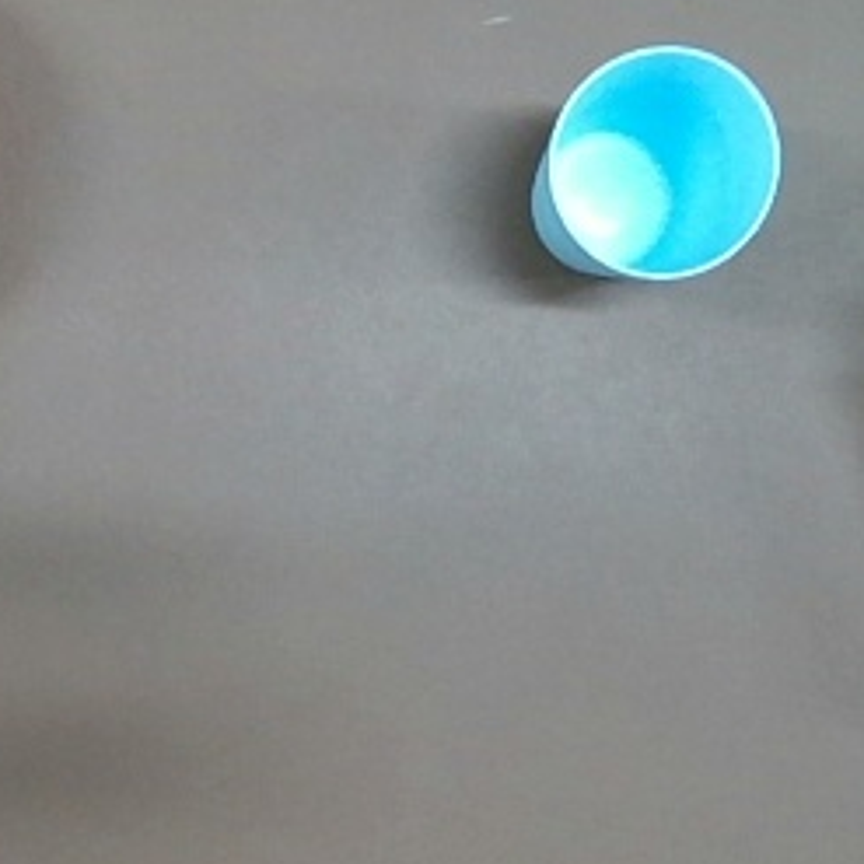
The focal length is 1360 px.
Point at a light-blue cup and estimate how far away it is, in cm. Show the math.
Position in the image: (659, 169)
Opposite edges: (655, 47), (655, 278)
Size in pixels = 278 − 47 = 231 px
True size ≈ 8.3 cm
Depth = focal length × true size ÷ size in pixels = 1360 × 8.3 ÷ 231 = 48.9 cm
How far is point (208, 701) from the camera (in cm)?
54.8
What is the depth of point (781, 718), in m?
0.543
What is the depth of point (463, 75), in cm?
52.0
